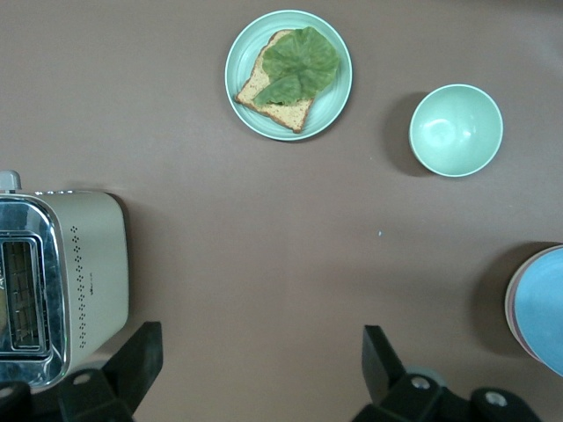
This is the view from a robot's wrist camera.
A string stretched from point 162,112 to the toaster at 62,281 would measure 304 millimeters.
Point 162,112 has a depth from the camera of 568 millimeters.
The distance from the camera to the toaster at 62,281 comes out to 420 millimeters.
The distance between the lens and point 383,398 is 102 millimeters.
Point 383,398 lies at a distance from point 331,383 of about 555 millimeters.
